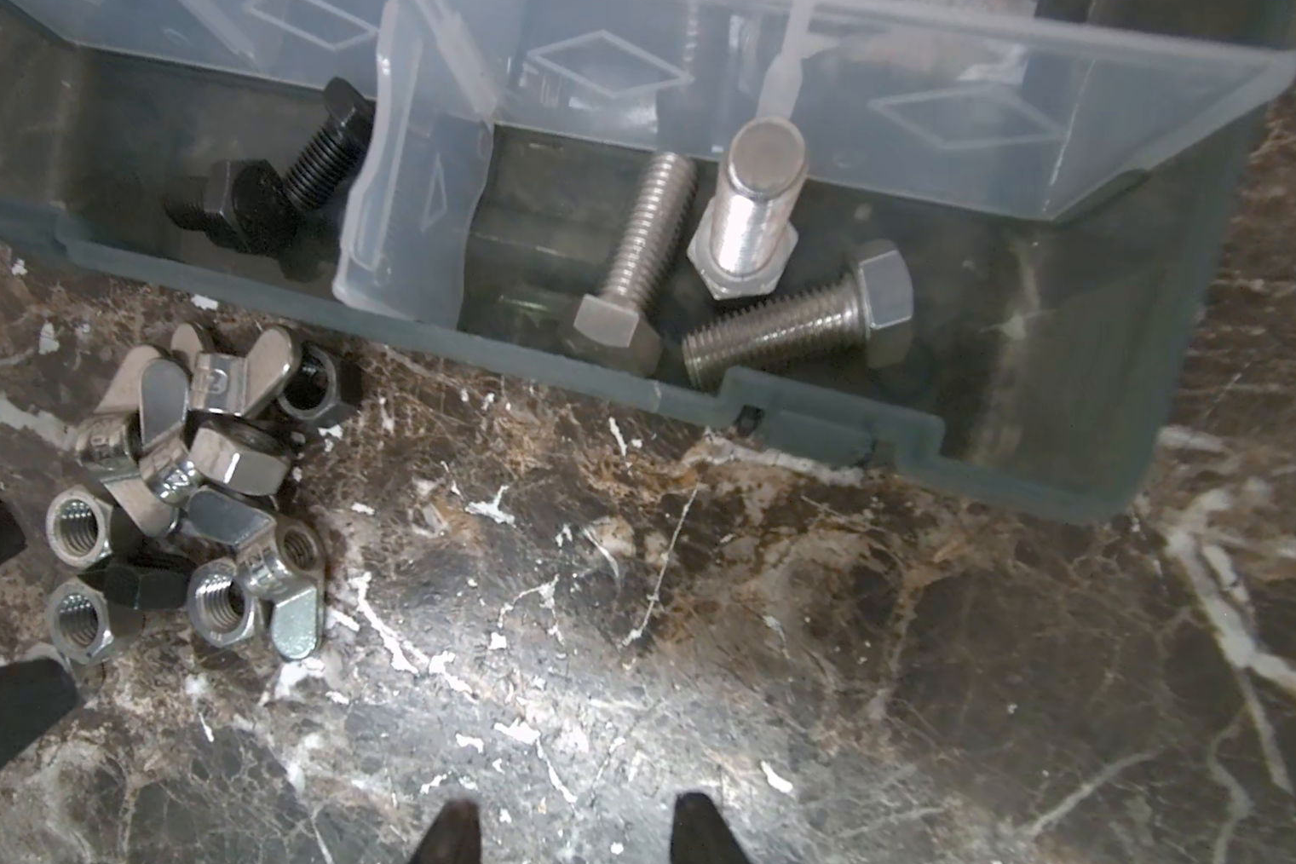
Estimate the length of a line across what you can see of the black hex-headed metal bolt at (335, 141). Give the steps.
Physical size ≈ 3.5 cm
Edge pixels: (303, 214), (357, 92)
Apparent size = sqrt((357 - 303)^2 + (214 - 92)^2) = 133 px
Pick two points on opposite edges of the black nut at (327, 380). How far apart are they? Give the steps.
Physical size ≈ 2.1 cm
Edge pixels: (307, 425), (338, 356)
Apparent size = sqrt((338 - 307)^2 + (425 - 356)^2) = 76 px
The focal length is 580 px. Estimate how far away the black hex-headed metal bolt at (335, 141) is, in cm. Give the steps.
Depth = focal length * physical size / apparent size = 580 * 3.5 / 133 = 15.3 cm
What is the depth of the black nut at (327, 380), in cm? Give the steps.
Depth = focal length * physical size / apparent size = 580 * 2.1 / 76 = 16.0 cm
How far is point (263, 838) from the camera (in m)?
0.188
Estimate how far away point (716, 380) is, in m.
0.143
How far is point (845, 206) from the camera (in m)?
0.149
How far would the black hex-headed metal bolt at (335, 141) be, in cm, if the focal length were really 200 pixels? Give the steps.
Depth = focal length * physical size / apparent size = 200 * 3.5 / 133 = 5.3 cm
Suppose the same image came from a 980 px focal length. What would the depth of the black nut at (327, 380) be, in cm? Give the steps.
Depth = focal length * physical size / apparent size = 980 * 2.1 / 76 = 27.1 cm
